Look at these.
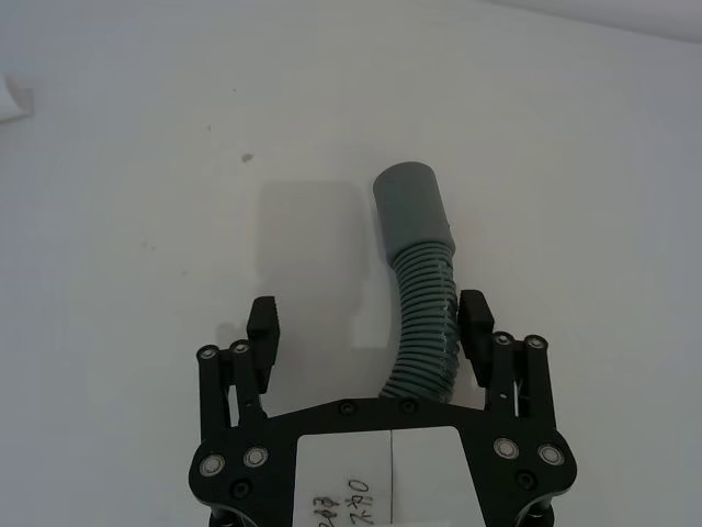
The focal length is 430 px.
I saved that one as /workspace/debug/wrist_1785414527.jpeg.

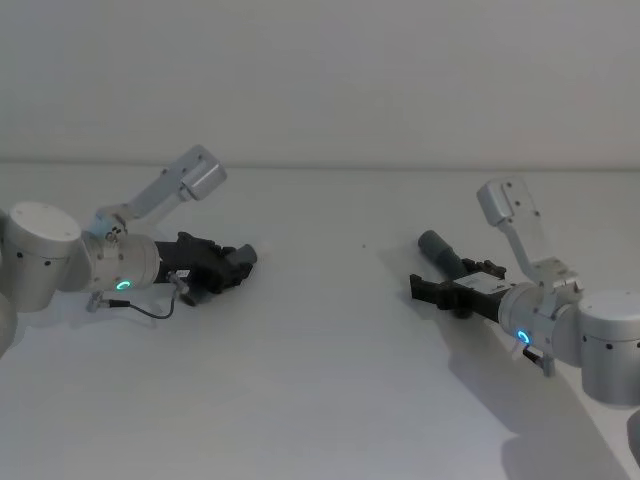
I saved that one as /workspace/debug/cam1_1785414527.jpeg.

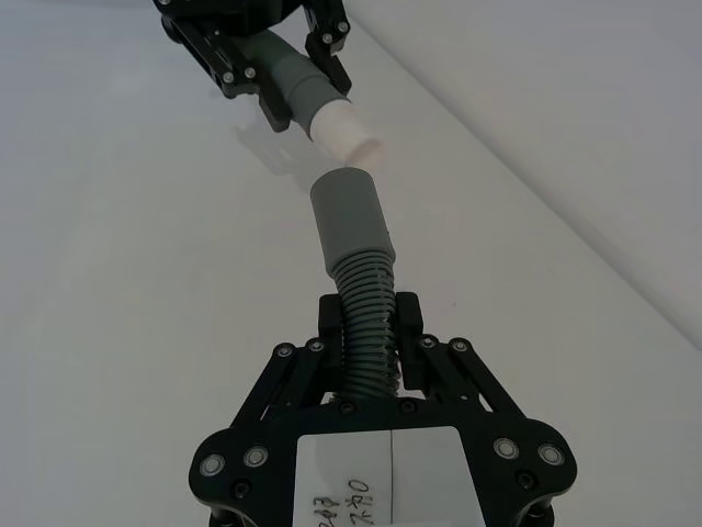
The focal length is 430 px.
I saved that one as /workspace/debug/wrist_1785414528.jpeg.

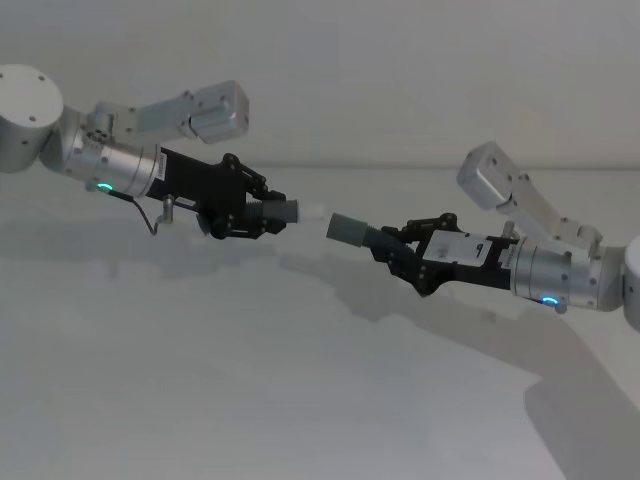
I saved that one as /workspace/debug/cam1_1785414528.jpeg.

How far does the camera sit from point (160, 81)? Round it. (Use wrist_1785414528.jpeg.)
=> Estimated at 38 centimetres.
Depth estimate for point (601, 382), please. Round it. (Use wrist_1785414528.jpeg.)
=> 26 centimetres or so.
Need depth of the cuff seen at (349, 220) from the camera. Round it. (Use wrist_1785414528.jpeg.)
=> The depth is 17 centimetres.
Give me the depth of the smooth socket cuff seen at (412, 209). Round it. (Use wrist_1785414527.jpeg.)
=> About 16 centimetres.
